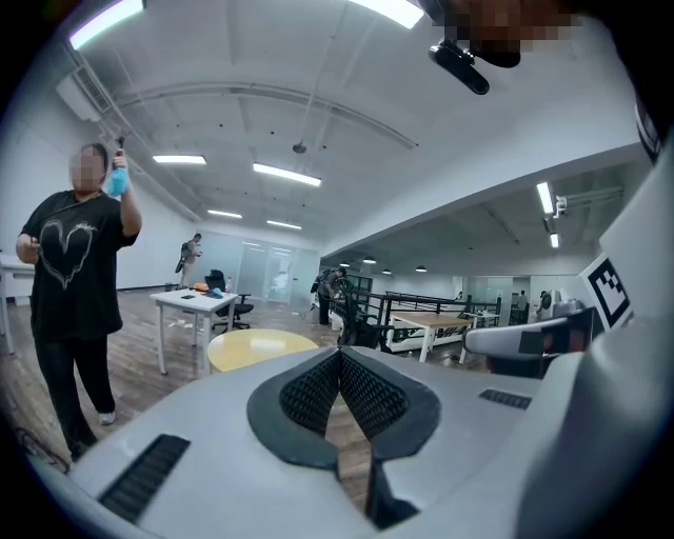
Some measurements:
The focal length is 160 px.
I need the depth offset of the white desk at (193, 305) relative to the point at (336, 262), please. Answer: -5.46 m
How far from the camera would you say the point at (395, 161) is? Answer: 2.56 m
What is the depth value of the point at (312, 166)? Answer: 3.35 m
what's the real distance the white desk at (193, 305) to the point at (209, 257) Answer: 5.58 m
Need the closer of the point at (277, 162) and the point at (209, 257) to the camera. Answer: the point at (277, 162)
